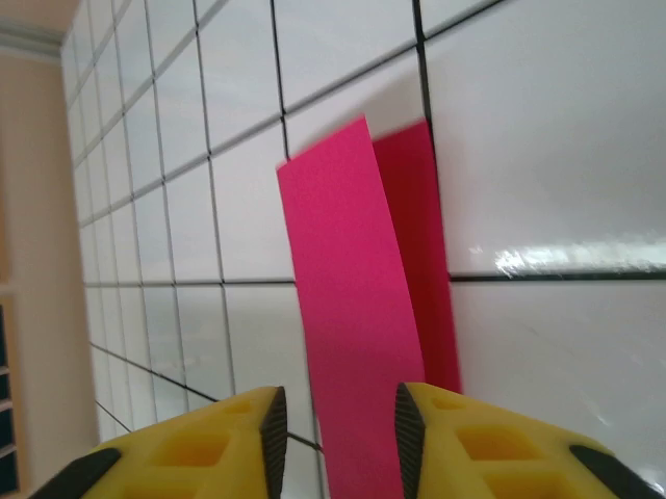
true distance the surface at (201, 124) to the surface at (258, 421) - 11.8 inches
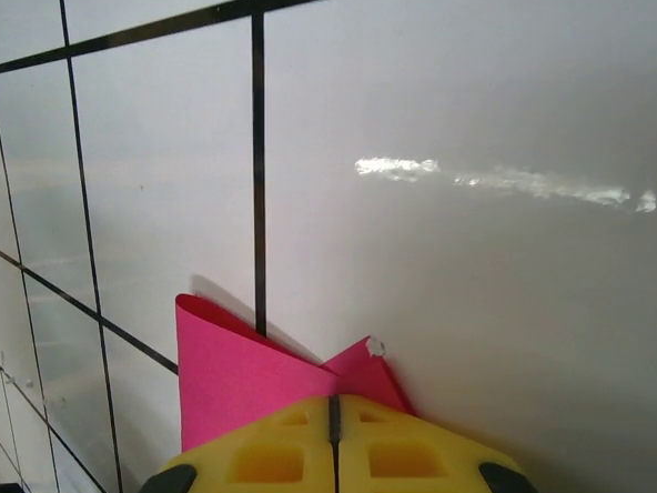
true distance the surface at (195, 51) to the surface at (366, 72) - 2.0 inches
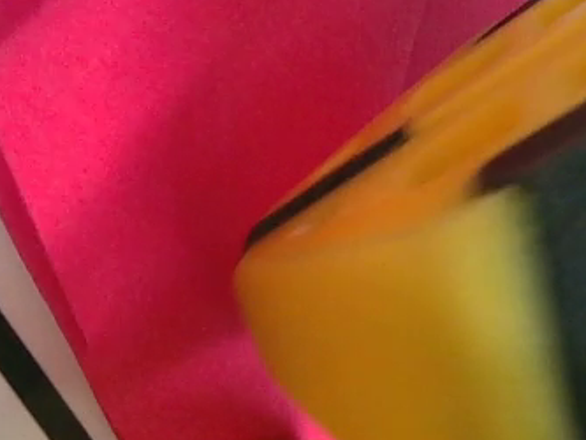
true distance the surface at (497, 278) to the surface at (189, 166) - 2.1 inches
